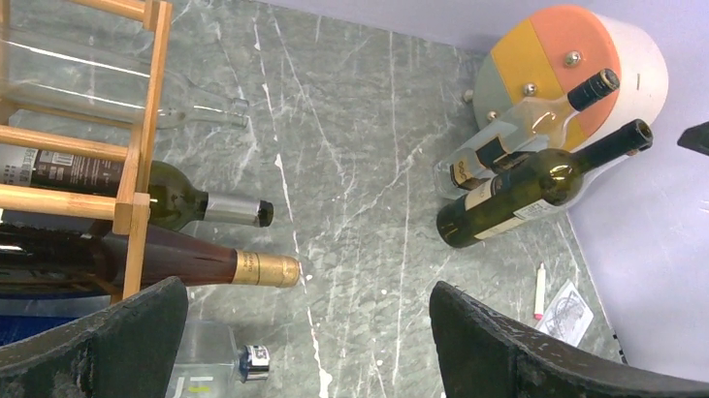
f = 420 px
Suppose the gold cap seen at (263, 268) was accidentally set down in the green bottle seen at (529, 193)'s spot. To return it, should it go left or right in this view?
left

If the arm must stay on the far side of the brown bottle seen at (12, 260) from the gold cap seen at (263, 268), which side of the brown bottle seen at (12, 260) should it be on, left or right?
left

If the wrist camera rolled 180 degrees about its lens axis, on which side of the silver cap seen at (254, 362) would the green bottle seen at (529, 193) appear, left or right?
left

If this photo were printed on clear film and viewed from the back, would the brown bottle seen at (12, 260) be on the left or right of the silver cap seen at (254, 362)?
right

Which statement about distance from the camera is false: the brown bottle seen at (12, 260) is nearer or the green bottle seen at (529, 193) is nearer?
the green bottle is nearer

